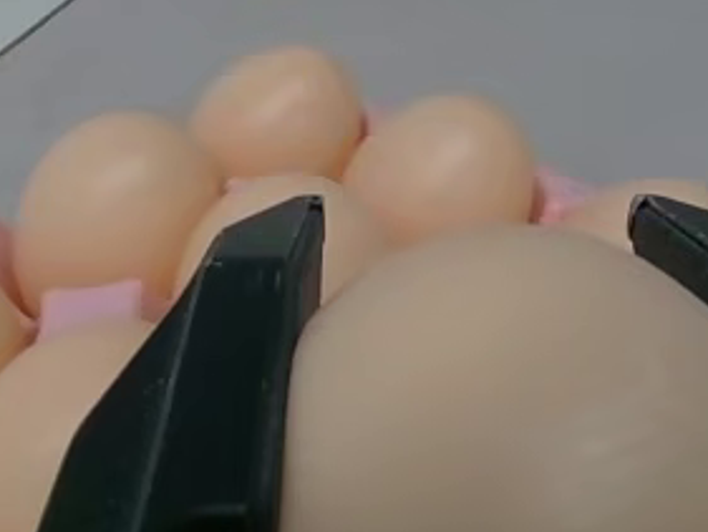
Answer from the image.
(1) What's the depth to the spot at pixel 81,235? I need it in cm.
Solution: 18.1 cm
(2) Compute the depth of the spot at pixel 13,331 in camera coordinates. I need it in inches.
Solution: 6.5 in
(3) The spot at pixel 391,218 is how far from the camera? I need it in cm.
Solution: 19.1 cm
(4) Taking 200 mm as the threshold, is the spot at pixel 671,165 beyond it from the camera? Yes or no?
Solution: yes
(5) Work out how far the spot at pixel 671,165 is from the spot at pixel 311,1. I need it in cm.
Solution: 14.8 cm
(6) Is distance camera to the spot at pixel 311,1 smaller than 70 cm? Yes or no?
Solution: yes
